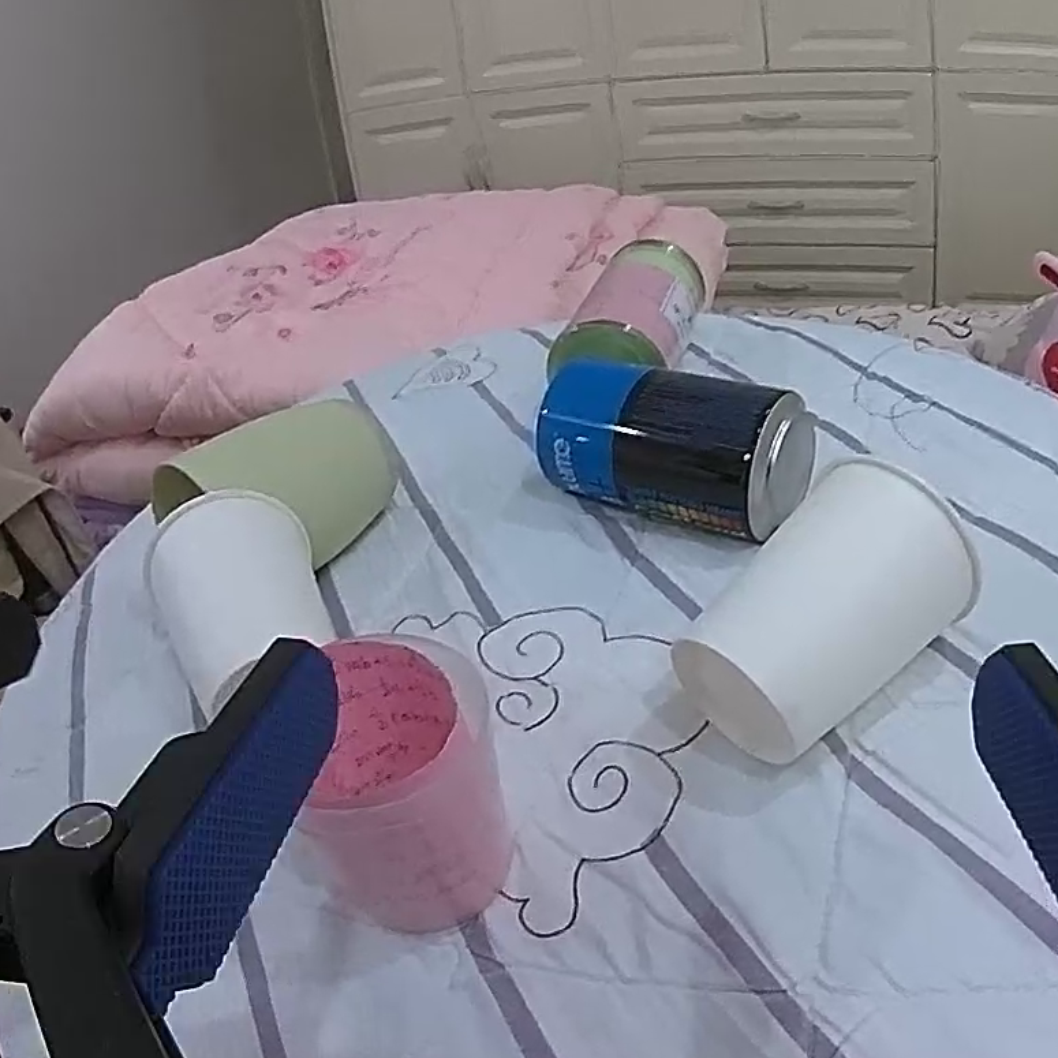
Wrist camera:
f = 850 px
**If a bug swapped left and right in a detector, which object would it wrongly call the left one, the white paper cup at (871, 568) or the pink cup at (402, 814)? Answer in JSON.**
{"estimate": "the white paper cup"}

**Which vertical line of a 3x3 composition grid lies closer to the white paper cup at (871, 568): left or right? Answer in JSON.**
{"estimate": "right"}

